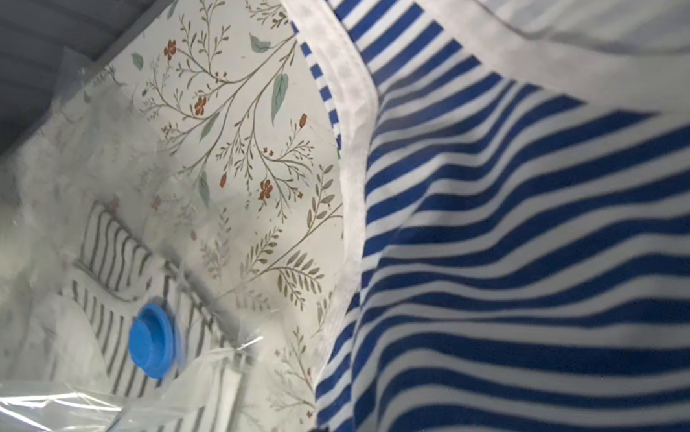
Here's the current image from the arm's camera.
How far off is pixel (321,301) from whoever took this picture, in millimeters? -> Pixel (321,301) appears at a camera distance of 255 mm.
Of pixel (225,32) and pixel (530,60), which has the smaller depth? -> Measured from the camera, the closer of pixel (225,32) and pixel (530,60) is pixel (530,60).
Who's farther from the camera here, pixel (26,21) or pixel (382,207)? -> Ranking pixel (26,21) and pixel (382,207) by depth, the farther comes out as pixel (26,21).
